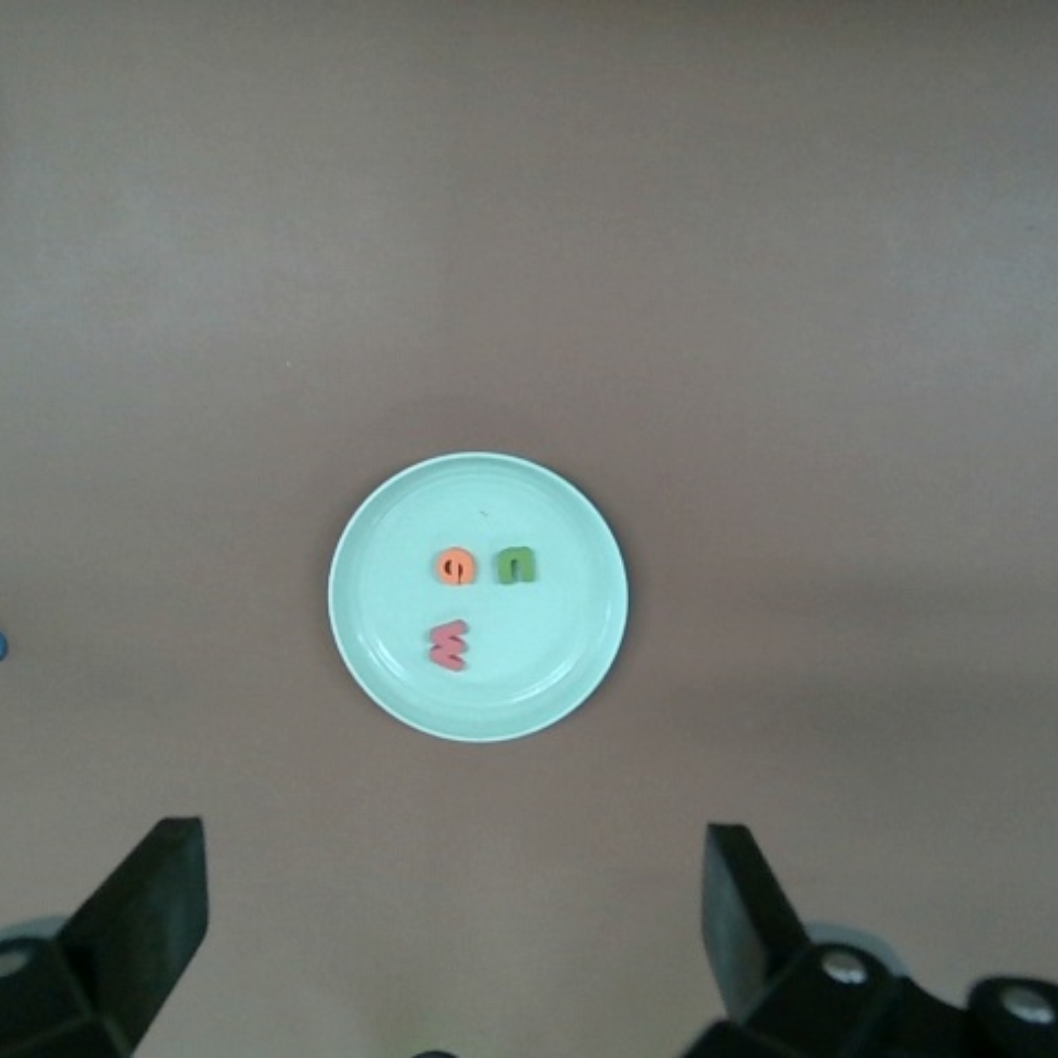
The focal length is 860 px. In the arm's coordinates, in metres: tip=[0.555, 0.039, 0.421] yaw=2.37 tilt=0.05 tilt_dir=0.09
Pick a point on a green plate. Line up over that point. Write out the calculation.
Green plate: at (545, 662)
Spot straight below the gripper: (515, 528)
Offset right in the image ≈ 0.020 m
Offset up in the image ≈ -0.095 m
Image right, in the arm's axes = (cos(yaw), sin(yaw)) = (cos(2.37), sin(2.37)) = (-0.717, 0.697)
Image up, in the arm's axes = (-sin(yaw), cos(yaw)) = (-0.697, -0.717)
Move = offset right × image right + offset up × image up = 0.020 × (-0.717, 0.697) + (-0.095) × (-0.697, -0.717) = (0.052, 0.082) m
Target = tip + move = (0.555, 0.039) + (0.052, 0.082) = (0.607, 0.121) m
Distance to move = √(0.052² + 0.082²) = 0.097 m
Lined up to begin with (within 0.02 m)? 0.097 ≥ 0.02, so no
